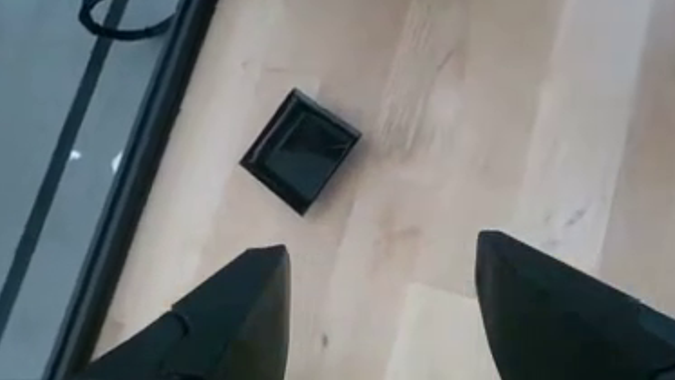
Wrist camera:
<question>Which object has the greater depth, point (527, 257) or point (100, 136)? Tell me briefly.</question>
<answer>Point (100, 136), by depth.</answer>
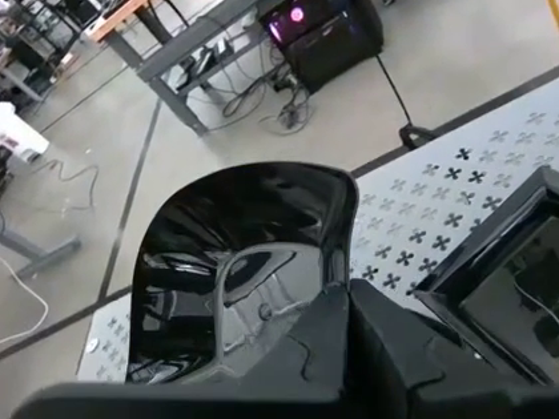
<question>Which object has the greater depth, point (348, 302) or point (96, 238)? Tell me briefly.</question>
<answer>Point (96, 238), by depth.</answer>
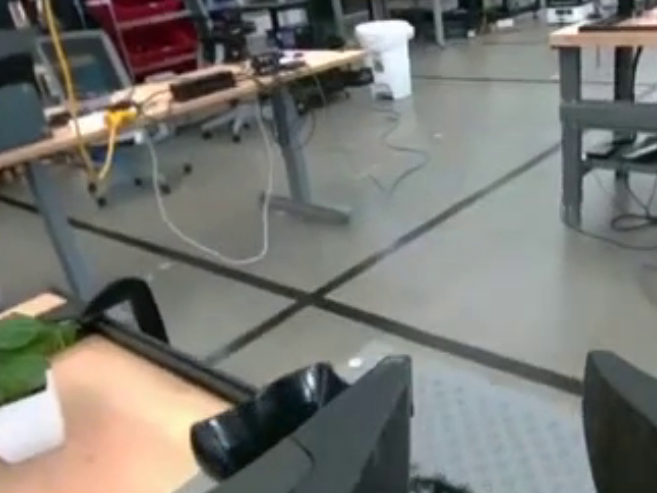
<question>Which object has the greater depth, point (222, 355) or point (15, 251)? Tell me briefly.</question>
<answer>Point (15, 251), by depth.</answer>
